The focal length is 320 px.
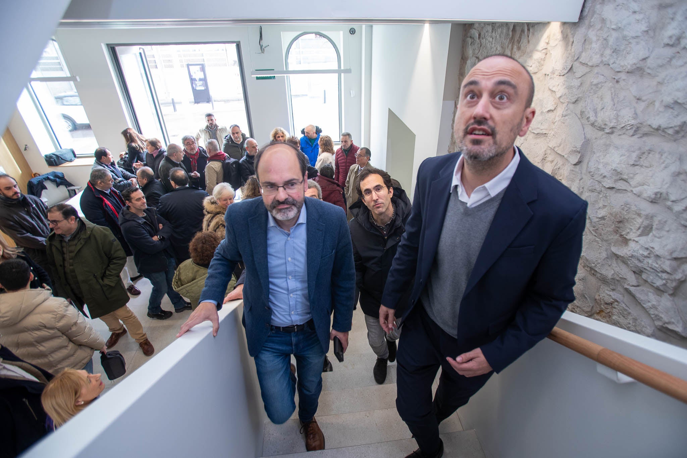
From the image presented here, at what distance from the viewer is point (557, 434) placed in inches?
51.7

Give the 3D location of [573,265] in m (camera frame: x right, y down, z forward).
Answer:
(0.78, 0.12, 1.09)

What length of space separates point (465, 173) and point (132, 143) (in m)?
5.81

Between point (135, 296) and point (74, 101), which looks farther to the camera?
point (74, 101)

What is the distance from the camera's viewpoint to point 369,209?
6.60 feet

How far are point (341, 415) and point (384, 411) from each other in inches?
11.1

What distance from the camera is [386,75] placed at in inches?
233

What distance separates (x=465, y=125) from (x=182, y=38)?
839 centimetres

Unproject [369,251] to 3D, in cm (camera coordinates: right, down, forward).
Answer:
(16, 14, 204)

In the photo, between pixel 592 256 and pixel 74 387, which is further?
pixel 592 256

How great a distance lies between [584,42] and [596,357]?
144 centimetres

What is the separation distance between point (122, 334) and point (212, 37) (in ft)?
22.6

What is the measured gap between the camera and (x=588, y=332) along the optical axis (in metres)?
1.17

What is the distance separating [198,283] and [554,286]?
2.04 m

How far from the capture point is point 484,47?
8.36 feet

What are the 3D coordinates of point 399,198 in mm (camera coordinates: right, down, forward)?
(371, -199, 2133)

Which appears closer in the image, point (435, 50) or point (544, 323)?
point (544, 323)

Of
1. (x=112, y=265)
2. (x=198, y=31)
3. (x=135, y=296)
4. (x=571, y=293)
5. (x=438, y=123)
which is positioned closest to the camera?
(x=571, y=293)

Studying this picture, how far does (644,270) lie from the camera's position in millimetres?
1313

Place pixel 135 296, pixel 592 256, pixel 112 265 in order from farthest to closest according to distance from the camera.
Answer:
1. pixel 135 296
2. pixel 112 265
3. pixel 592 256

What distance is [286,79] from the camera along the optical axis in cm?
789

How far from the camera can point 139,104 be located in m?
7.84

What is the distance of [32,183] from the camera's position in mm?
6359
